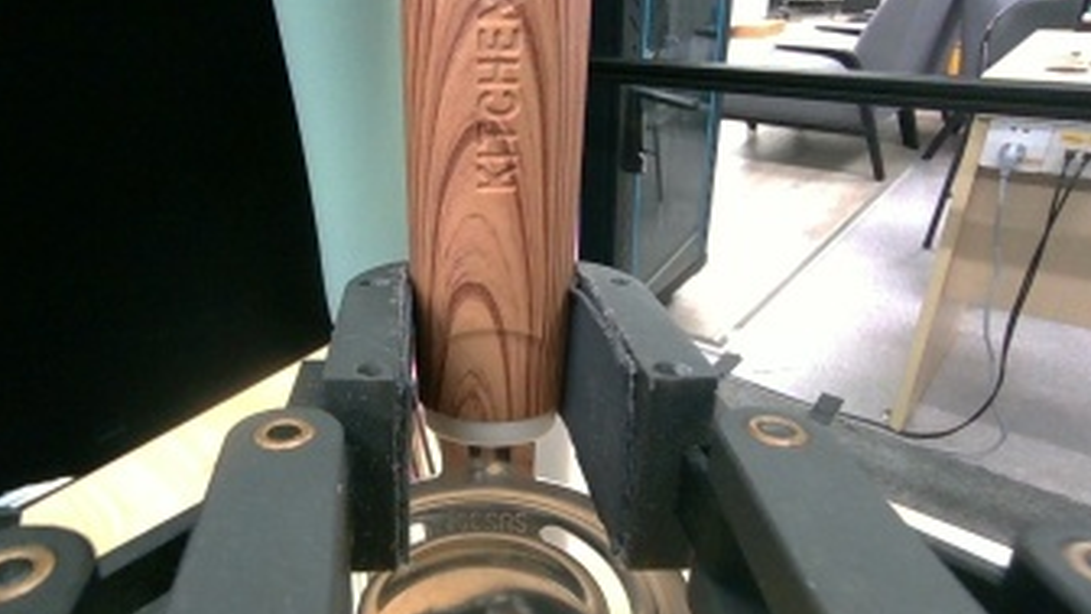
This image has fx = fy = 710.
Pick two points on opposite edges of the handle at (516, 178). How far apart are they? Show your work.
Physical size: about 2.2 cm
Edge pixels: (410, 178), (576, 178)
Size in the image = 576 - 410 = 166 px
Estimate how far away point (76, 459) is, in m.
1.238
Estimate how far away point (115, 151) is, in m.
1.123
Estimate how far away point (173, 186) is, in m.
1.213
